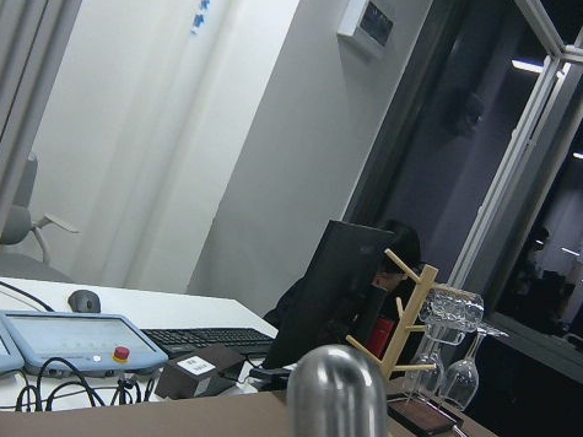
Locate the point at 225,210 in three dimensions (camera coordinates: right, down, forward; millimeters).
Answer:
(-298, -35, 2580)

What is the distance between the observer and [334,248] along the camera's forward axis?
111.5cm

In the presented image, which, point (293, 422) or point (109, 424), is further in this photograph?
point (109, 424)

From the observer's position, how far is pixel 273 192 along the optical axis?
276.2 cm

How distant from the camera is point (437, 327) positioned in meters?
1.065

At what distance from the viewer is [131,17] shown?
8.842 feet

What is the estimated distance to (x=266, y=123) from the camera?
8.461 feet

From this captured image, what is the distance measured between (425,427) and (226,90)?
187.7 centimetres

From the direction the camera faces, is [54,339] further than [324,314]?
No

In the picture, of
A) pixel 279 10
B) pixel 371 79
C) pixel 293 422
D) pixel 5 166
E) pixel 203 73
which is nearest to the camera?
pixel 293 422

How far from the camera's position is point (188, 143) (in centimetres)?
272.2

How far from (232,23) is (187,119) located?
48.6cm

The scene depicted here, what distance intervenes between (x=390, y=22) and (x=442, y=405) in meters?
2.081

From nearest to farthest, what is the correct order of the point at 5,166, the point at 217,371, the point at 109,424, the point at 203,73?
the point at 5,166 < the point at 109,424 < the point at 217,371 < the point at 203,73

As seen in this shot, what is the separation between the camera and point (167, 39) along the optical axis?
2.830m

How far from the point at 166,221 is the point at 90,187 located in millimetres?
451

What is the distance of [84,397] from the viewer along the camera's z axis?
0.973 meters

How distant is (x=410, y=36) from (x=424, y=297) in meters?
2.426

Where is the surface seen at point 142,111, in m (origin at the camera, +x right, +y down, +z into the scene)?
(-0.729, -0.526, 2.841)

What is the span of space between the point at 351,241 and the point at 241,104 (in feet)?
5.016

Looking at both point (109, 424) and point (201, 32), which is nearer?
point (109, 424)

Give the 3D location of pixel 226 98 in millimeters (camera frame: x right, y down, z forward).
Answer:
(-295, -543, 2624)

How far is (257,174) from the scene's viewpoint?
2645mm
